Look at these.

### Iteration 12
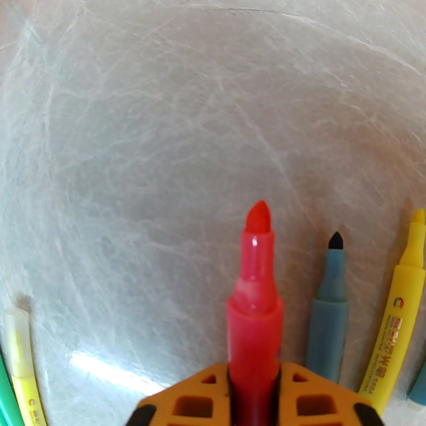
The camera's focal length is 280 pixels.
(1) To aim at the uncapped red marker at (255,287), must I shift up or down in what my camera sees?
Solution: Nudge it up.

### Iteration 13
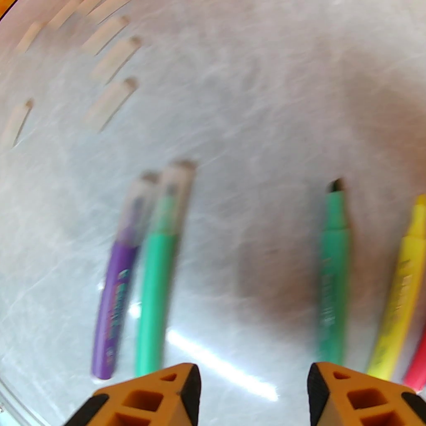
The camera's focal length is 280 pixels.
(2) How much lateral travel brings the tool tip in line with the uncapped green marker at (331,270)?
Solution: Roughly 4.2 centimeters right.
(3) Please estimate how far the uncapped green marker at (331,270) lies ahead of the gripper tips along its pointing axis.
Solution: 5.6 centimeters more.
